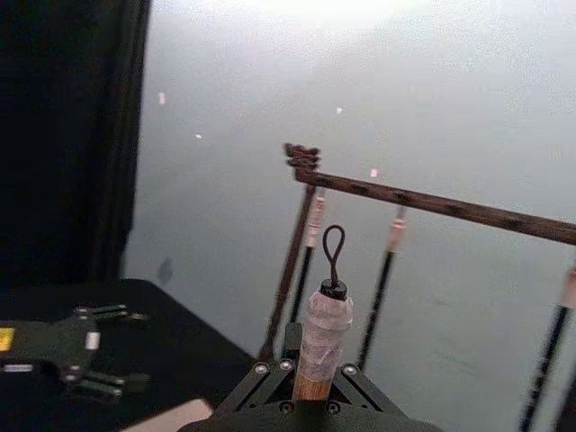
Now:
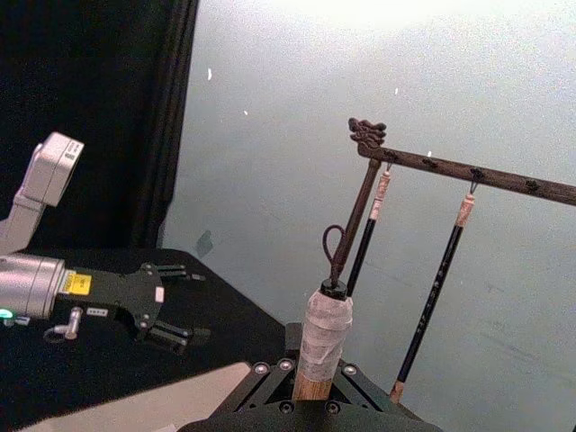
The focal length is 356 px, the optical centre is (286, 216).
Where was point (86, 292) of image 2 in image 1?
[7, 348]
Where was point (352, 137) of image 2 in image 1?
[289, 162]
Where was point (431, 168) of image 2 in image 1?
[362, 193]
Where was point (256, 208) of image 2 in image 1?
[213, 233]
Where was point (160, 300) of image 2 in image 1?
[92, 346]
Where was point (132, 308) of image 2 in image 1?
[58, 360]
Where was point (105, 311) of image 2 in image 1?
[29, 366]
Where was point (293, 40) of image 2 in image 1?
[240, 63]
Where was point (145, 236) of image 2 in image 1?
[105, 267]
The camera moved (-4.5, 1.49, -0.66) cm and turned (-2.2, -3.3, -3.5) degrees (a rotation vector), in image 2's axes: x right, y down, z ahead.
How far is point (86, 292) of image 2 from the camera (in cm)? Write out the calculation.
Same point in image 1: (7, 348)
Lens distortion: small
With the camera's turn undone = (7, 348) rotated by (2.2, 3.3, 3.5) degrees = (35, 312)
Shift in x = 35 − 86 = -51 px
Pixels from centre = 35 − 286 = -251 px
Depth = (focal length × move right − pixels from centre × move ahead) ÷ shift = (356 × (-4.5) − (-251) × (-0.66)) ÷ (-51) = (-1602 − 165.66) ÷ (-51) = -1767.66 ÷ (-51) = 34.7 cm
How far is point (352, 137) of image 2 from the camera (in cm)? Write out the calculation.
Same point in image 1: (289, 162)
Lens distortion: small
With the camera's turn undone = (289, 162) rotated by (2.2, 3.3, 3.5) degrees = (313, 149)
Shift in x = 313 − 352 = -39 px
Pixels from centre = 313 − 286 = 27 px
Depth = (focal length × move right − pixels from centre × move ahead) ÷ shift = (356 × (-4.5) − 27 × (-0.66)) ÷ (-39) = (-1602 − (-17.82)) ÷ (-39) = -1584.18 ÷ (-39) = 40.6 cm
